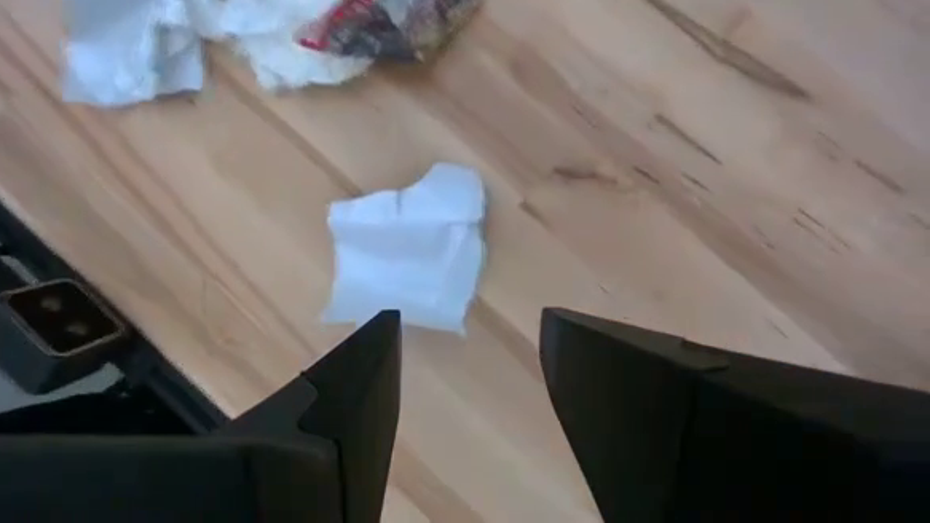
Tell me whether the jaws would still fall short of the flat white paper scrap at [407, 252] once pushed 6 cm along their axis.

Yes.

Is the flat white paper scrap at [407, 252] on the left or right of the gripper as seen in the photo?

Left.

